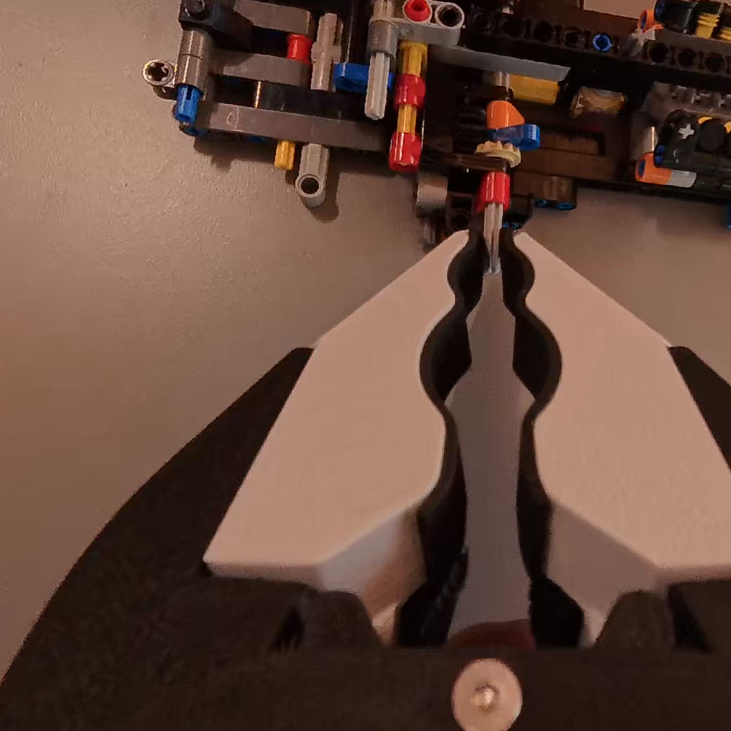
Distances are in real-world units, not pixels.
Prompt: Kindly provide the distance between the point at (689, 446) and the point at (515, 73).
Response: approx. 0.118 m

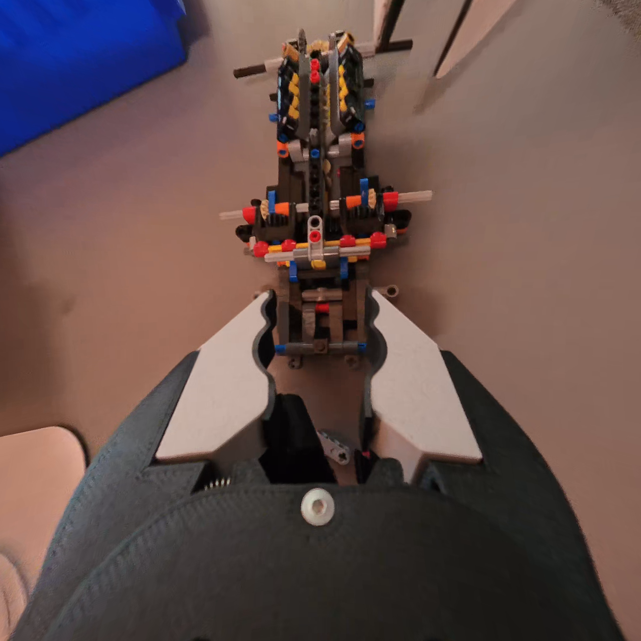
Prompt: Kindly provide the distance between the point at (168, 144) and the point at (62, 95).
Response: approx. 0.095 m

